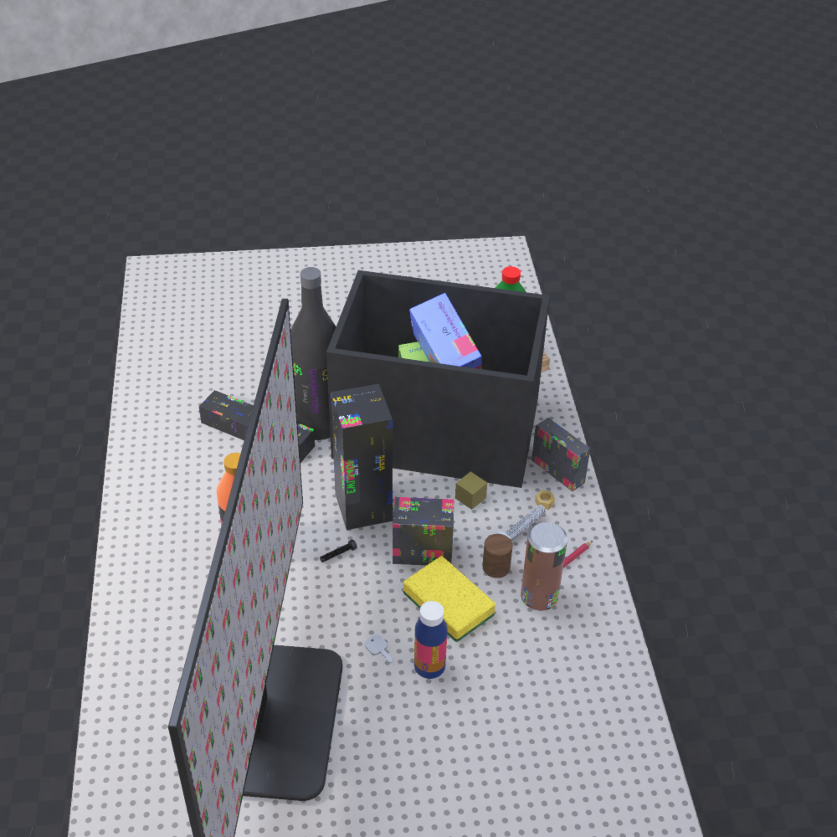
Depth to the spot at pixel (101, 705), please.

Around 1.58 m.

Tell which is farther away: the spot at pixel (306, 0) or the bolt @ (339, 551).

The spot at pixel (306, 0) sits farther back.

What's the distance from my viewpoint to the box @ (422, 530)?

I'd estimate 1.70 m.

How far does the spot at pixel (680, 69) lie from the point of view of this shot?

Close to 4.21 m.

